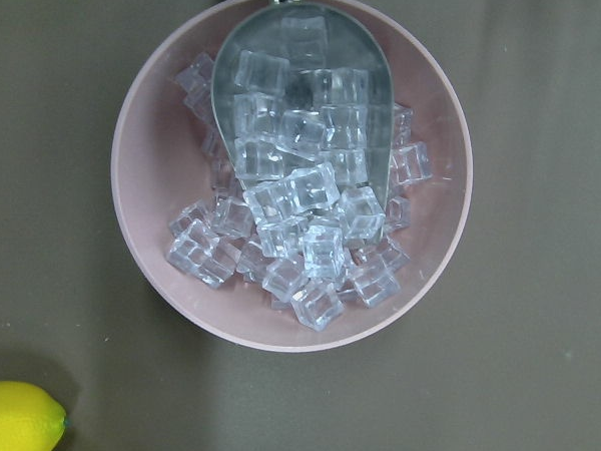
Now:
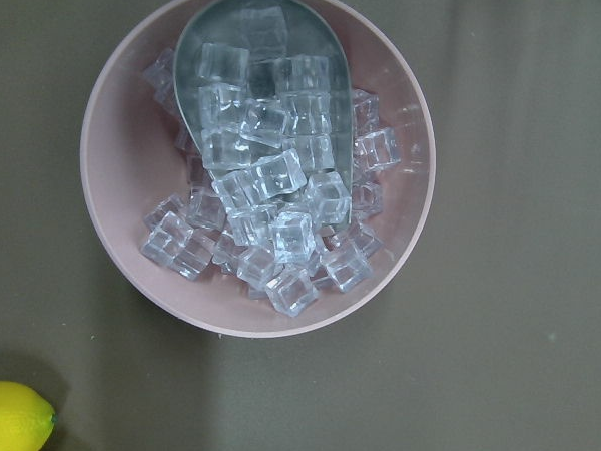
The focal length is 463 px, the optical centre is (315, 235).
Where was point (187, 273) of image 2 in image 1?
[210, 281]
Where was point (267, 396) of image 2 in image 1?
[281, 405]
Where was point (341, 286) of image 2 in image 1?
[367, 301]
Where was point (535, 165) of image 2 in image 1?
[560, 184]
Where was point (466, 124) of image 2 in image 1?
[494, 140]
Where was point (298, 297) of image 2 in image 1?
[324, 310]
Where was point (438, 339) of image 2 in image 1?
[455, 354]
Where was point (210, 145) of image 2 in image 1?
[244, 155]
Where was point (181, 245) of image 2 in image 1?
[207, 253]
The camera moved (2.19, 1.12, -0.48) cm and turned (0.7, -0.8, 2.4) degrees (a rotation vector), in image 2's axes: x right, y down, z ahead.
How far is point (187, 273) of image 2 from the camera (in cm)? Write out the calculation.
Same point in image 1: (210, 281)
Lens distortion: small
With the camera's turn undone = (210, 281) rotated by (-0.7, 0.8, -2.4) degrees = (219, 291)
Parallax in x = 219 − 187 = 32 px
Pixels from centre = 219 − 315 = -96 px
Depth = (focal length × move right − pixels from centre × move ahead) ÷ parallax = (463 × 2.19 − (-96) × (-0.48)) ÷ 32 = (1013.97 − 46.08) ÷ 32 = 967.89 ÷ 32 = 30.2 cm
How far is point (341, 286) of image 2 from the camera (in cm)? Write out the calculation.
Same point in image 1: (367, 301)
Lens distortion: small
With the camera's turn undone = (367, 301) rotated by (-0.7, 0.8, -2.4) degrees = (377, 305)
Parallax in x = 377 − 341 = 36 px
Pixels from centre = 377 − 315 = 62 px
Depth = (focal length × move right − pixels from centre × move ahead) ÷ parallax = (463 × 2.19 − 62 × (-0.48)) ÷ 36 = (1013.97 − (-29.76)) ÷ 36 = 1043.73 ÷ 36 = 29.0 cm
